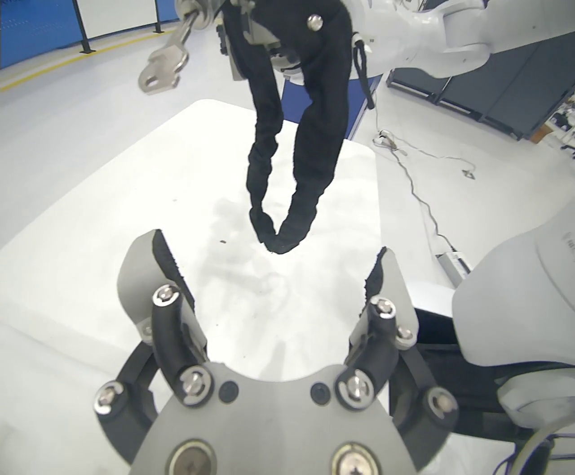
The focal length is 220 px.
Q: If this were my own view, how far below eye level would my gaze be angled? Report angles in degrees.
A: 50 degrees
